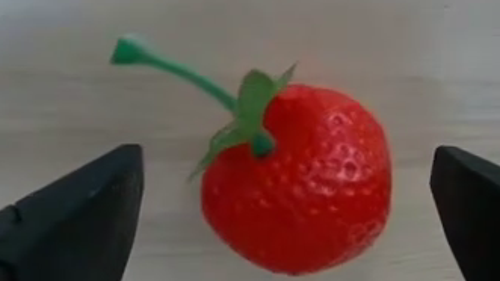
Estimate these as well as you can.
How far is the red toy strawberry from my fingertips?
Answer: 0.008 m
